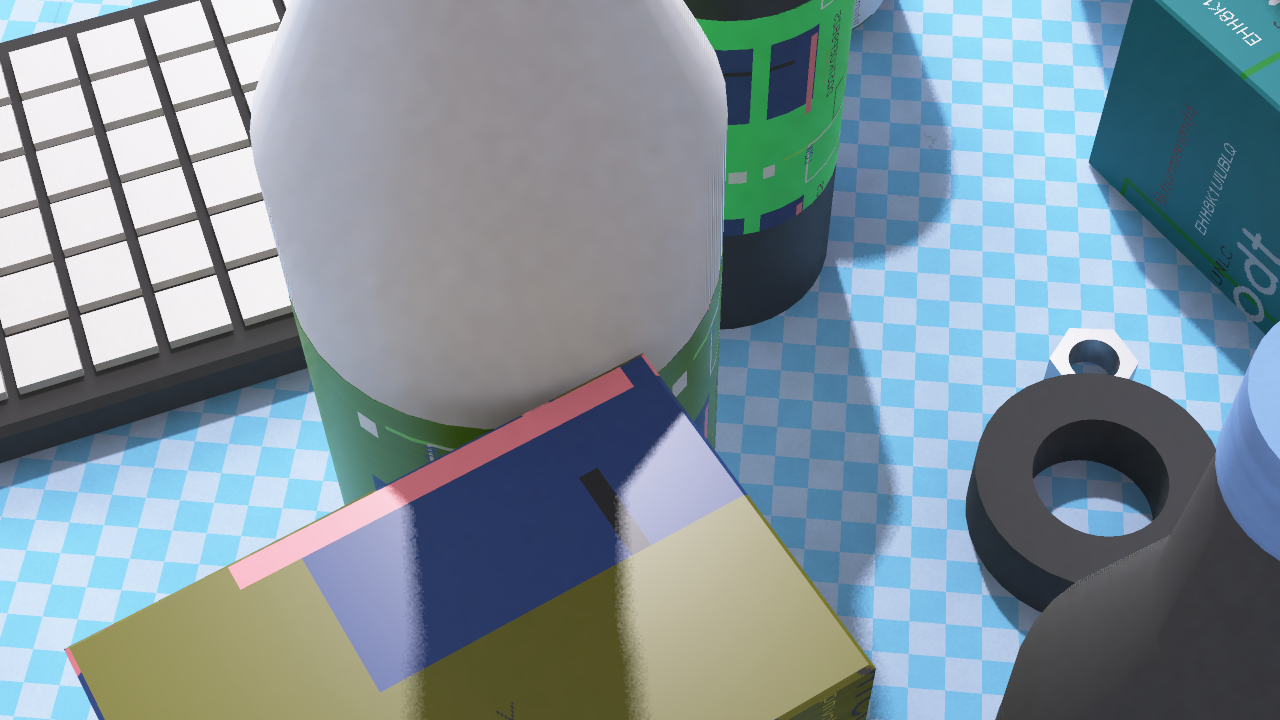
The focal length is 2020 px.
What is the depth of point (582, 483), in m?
0.31
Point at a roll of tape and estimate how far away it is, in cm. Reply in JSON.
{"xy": [1073, 432], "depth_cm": 48.8}
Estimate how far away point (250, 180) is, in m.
0.53
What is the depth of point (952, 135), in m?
0.56
